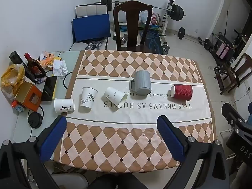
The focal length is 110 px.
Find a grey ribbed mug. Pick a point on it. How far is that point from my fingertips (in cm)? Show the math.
Where the fingertips would meet: pixel (110, 112), depth: about 13.1 cm
Grey ribbed mug: pixel (141, 82), depth: about 48.4 cm
Forward = object depth - fingertip depth = 48.4 - 13.1 = 35.3 cm
Right of the fingertips: about 13.6 cm
Down from the fingertips: about -3.8 cm
Distance = sqrt(forward^2 + right^2 + down^2) = sqrt(35.3^2 + 13.6^2 + (-3.8)^2) = 38.0 cm
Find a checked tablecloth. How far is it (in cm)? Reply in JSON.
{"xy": [110, 145], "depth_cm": 41.0}
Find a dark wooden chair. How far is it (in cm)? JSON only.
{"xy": [132, 25], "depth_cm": 102.0}
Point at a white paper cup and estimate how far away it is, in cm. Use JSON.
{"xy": [115, 97], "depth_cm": 46.3}
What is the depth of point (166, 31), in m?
2.201
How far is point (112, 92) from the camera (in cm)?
47.8
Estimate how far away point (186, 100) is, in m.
0.504
